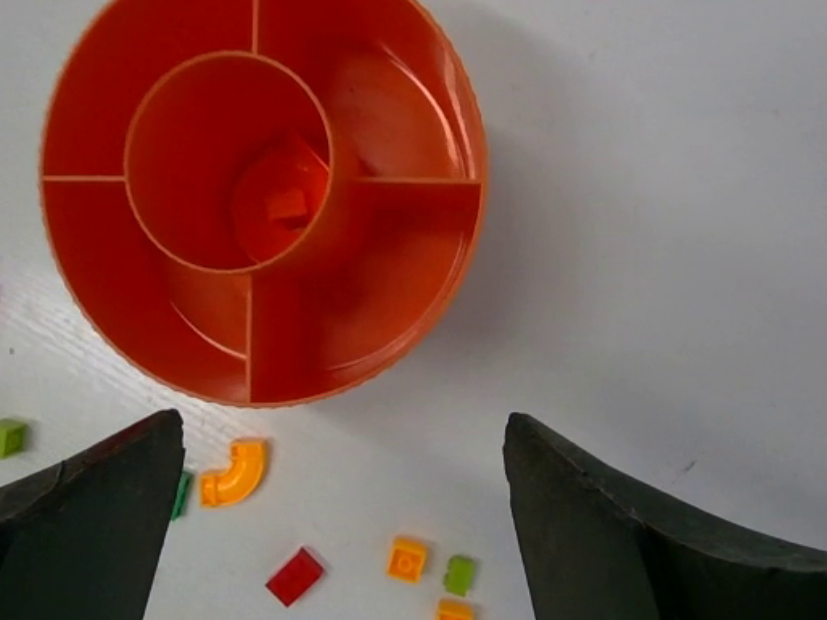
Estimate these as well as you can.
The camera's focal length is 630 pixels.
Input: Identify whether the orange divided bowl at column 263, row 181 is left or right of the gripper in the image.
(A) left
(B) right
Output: A
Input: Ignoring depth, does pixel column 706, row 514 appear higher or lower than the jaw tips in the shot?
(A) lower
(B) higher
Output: A
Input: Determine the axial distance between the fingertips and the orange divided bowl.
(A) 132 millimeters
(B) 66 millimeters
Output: A
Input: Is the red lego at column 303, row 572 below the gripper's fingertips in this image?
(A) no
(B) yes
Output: B
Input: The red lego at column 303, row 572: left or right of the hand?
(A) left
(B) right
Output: A
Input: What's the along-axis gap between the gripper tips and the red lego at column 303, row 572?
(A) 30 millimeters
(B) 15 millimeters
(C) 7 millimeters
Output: A
